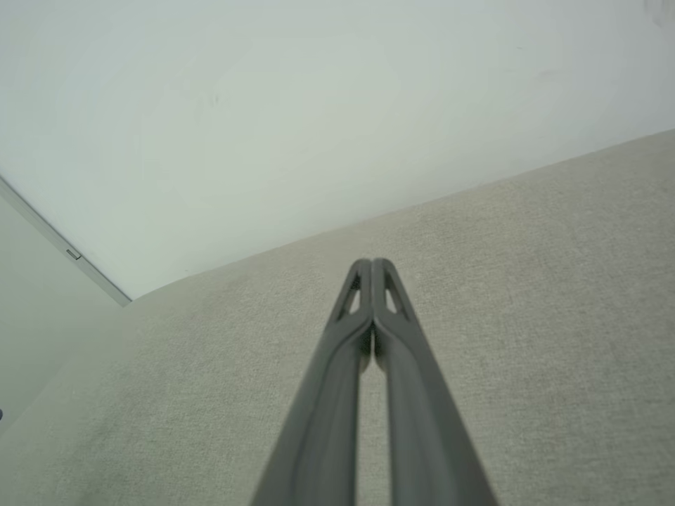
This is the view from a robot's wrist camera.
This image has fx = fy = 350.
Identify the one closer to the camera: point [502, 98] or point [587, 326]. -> Point [587, 326]
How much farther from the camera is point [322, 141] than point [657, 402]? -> 19 inches
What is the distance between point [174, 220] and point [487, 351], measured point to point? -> 32 inches
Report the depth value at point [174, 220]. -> 34 inches
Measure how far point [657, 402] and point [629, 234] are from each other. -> 6 inches
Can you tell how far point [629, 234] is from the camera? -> 10 inches
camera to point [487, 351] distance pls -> 10 inches
